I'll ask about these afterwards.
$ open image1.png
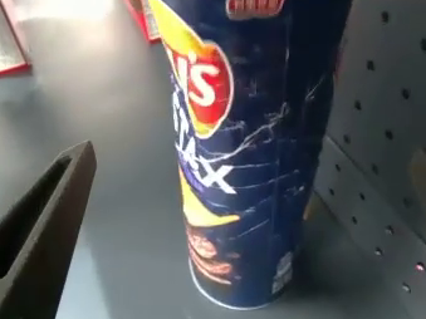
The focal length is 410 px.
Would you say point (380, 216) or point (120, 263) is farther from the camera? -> Point (120, 263) is further away.
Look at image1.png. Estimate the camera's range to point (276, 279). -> Maybe 22.2cm.
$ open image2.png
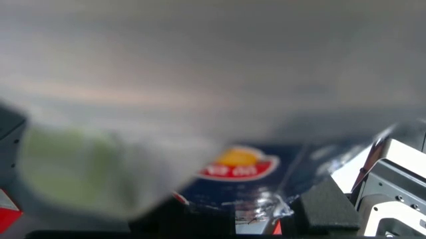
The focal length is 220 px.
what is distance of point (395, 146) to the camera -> Roughly 37.1cm.
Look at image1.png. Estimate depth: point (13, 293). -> Around 7.6cm.
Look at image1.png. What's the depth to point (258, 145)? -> 13.9cm or so.
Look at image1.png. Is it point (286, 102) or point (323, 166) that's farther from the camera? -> Probably point (323, 166).
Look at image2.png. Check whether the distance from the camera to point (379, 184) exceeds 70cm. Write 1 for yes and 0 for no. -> 0
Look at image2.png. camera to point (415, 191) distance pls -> Looks like 34.8cm.
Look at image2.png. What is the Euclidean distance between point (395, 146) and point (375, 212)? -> Somewhere around 12.6cm.
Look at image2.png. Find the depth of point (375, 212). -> 32.7cm or so.
